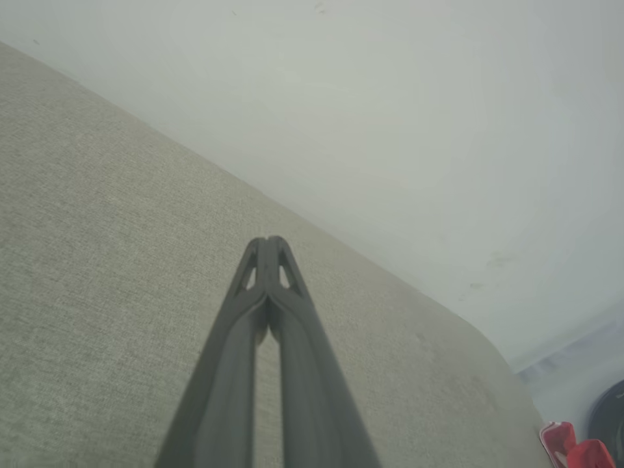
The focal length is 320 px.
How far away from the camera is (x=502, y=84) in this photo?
23.49 inches

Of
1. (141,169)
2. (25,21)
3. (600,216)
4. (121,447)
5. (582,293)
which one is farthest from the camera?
(582,293)

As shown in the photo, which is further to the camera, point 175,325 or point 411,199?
point 411,199

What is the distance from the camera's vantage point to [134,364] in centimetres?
18.1

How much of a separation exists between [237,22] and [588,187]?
2.651ft

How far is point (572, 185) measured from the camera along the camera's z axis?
2.399 ft

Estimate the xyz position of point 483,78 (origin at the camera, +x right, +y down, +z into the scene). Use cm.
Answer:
(31.0, -28.1, 58.8)

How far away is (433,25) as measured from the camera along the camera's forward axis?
0.531 metres

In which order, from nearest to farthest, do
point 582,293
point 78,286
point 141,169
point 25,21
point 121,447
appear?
point 121,447
point 78,286
point 141,169
point 25,21
point 582,293

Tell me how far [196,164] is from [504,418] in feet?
1.678

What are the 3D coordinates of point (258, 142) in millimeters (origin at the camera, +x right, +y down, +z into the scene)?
(-106, -182, 616)

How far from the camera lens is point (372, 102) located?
0.594 metres

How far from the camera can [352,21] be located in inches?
20.39

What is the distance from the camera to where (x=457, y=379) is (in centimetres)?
41.5

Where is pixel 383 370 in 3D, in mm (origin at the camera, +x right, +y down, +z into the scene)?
(70, 136, 330)

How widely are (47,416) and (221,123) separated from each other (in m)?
0.544

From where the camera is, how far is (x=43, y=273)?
179 millimetres

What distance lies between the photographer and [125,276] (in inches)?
8.44

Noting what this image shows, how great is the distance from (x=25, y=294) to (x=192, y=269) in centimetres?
11.4

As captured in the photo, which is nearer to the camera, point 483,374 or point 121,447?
point 121,447

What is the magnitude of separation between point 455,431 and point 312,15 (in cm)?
60.1

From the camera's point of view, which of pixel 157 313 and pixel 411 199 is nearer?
pixel 157 313

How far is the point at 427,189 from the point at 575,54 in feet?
1.123
